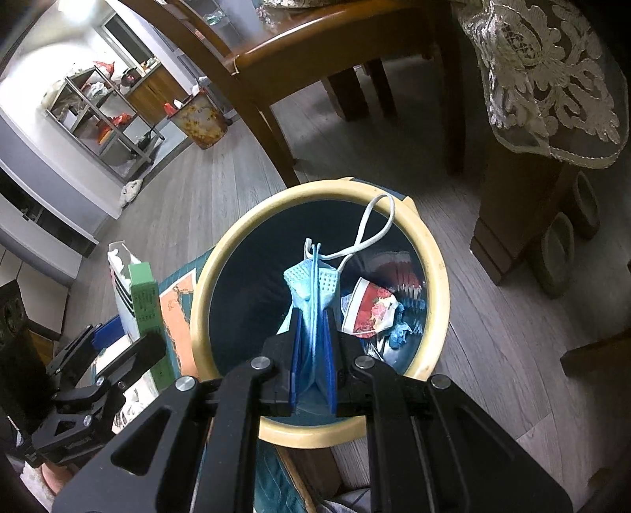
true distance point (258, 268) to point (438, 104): 77.8 cm
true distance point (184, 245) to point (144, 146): 177.8 cm
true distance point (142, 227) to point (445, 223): 136.9 cm
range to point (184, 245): 78.8 cm
